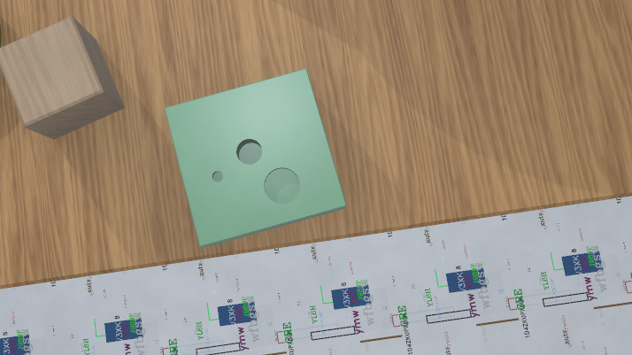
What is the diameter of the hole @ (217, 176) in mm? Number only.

5

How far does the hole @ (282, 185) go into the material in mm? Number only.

4

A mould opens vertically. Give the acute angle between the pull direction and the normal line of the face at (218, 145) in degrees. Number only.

0

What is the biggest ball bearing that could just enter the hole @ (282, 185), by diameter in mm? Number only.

17

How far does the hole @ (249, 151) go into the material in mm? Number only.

14

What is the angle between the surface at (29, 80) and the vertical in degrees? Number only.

90

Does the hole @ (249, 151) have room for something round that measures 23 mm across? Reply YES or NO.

NO.

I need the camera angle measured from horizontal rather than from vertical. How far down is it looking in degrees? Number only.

85

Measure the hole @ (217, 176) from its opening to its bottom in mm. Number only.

3

